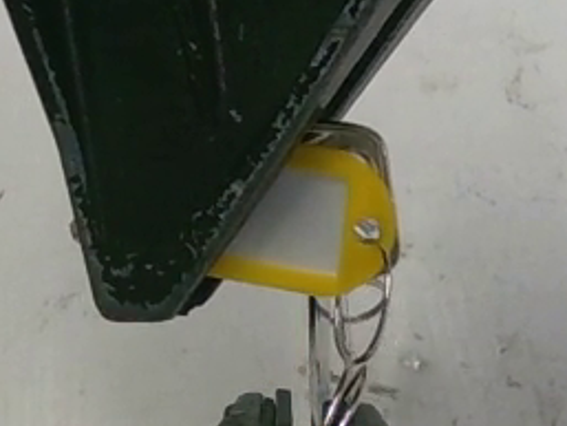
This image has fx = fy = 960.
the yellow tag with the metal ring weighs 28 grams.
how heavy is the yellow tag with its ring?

28 grams

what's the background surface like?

a pale, scuffed whitish-grey surface

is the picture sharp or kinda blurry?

it's a bit soft and grainy, like a low-res shot.

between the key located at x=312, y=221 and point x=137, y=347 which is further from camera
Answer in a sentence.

Point x=137, y=347 is deeper.

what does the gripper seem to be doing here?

picking up or handling a tagged key ring

